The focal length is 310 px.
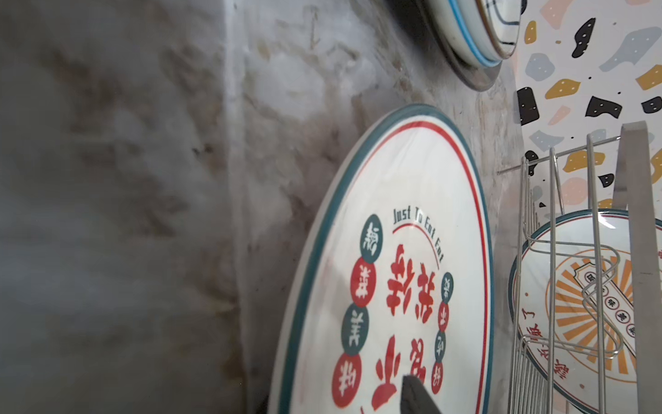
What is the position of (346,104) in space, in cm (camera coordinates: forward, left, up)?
(12.7, -0.7, 3.8)

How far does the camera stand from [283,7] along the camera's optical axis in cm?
10.3

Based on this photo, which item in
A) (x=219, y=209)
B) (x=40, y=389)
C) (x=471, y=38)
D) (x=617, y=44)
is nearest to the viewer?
(x=40, y=389)

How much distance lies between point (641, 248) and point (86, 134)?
0.30 metres

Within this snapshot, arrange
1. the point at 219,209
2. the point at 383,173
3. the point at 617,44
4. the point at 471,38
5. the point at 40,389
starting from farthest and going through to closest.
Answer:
the point at 617,44 > the point at 471,38 > the point at 383,173 > the point at 219,209 > the point at 40,389

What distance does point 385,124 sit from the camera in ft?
0.33

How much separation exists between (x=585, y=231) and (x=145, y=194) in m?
0.37

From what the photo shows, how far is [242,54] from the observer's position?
0.298 ft

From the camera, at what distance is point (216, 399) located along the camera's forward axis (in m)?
0.08

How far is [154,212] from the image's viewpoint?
0.235 feet

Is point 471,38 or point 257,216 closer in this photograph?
point 257,216

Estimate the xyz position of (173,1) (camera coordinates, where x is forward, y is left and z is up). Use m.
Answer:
(0.077, 0.037, 0.046)

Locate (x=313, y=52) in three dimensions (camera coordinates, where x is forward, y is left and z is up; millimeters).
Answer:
(113, 6, 51)

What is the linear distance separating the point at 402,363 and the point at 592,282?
0.857ft

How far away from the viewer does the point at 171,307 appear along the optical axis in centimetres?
7.3

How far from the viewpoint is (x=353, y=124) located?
129 millimetres

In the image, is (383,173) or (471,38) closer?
(383,173)

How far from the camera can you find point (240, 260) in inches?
3.43

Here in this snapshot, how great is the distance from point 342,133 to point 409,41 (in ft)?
0.28

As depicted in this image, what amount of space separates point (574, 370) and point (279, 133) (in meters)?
0.33

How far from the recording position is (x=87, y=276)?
0.06 metres

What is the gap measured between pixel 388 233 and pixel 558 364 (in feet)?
0.83
